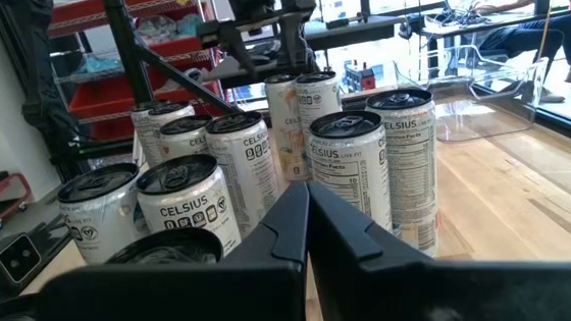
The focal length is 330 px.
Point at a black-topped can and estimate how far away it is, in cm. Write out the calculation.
Position in the image: (185, 202)
Opposite edges: (146, 221), (229, 198)
Span in pixels = √((229 - 146)² + (221 - 198)²) = 86 px
Physical span ≈ 5.4 cm
Depth = focal length · physical span / span in pixels = 330 · 5.4 / 86 = 20.7 cm
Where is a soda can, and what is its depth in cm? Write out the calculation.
Position in the image: (348, 132)
Opposite edges: (313, 176), (387, 169)
Span in pixels = √((387 - 313)² + (176 - 169)²) = 74 px
Physical span ≈ 5.5 cm
Depth = focal length · physical span / span in pixels = 330 · 5.5 / 74 = 24.5 cm
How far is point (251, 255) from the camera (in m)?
0.061
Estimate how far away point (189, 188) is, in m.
0.202
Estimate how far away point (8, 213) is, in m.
3.275
